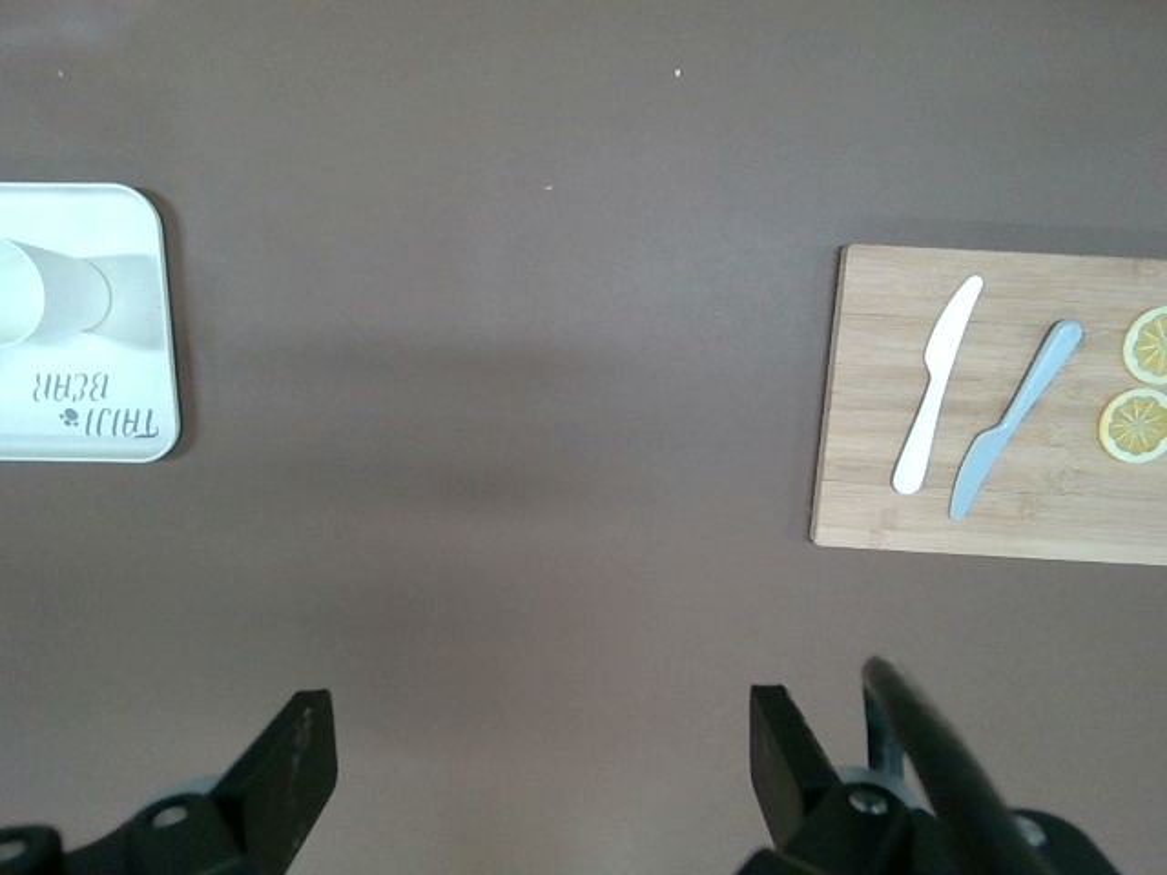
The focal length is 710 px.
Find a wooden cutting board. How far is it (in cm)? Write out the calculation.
Location: (1054, 500)
Edge pixels: (988, 555), (1004, 253)
Size in the image = sqrt((1004 - 988)**2 + (555 - 253)**2) = 302 px
True size ~ 23.8 cm
Distance = focal length * true size / size in the image = 710 * 23.8 / 302 = 56.0 cm
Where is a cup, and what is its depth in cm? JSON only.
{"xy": [55, 296], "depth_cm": 50.0}
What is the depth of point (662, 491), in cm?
57.9
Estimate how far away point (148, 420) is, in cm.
57.8
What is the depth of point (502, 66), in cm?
52.6
